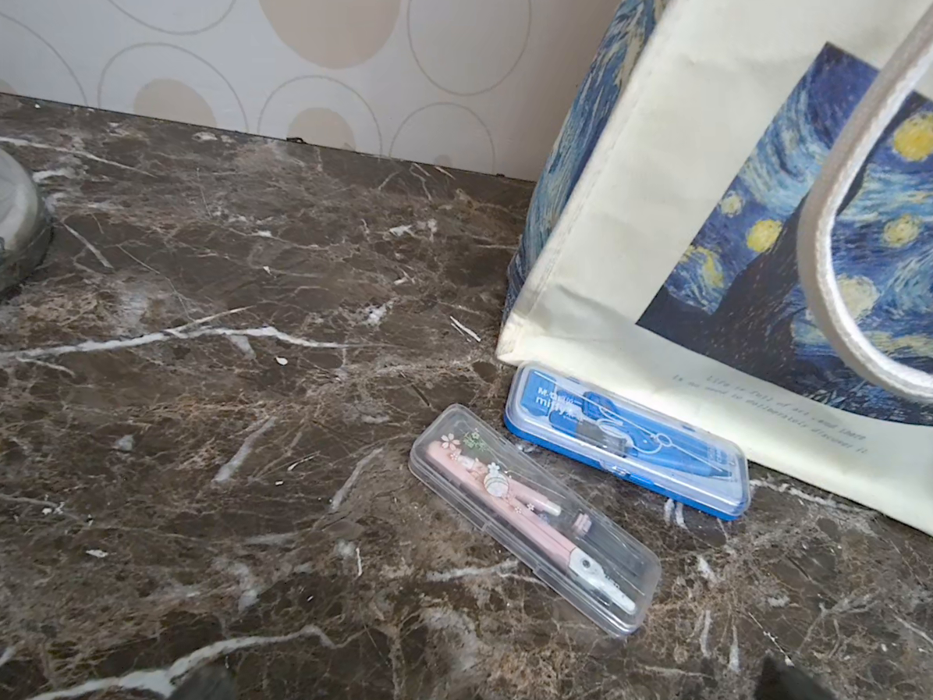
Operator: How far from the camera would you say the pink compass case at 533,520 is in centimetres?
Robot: 26.2 cm
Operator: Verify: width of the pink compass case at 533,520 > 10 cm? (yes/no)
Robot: no
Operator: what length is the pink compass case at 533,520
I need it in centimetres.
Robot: 13.9 cm
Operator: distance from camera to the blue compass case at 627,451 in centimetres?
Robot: 31.3 cm
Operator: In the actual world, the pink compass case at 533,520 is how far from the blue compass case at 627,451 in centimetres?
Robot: 8.4 cm
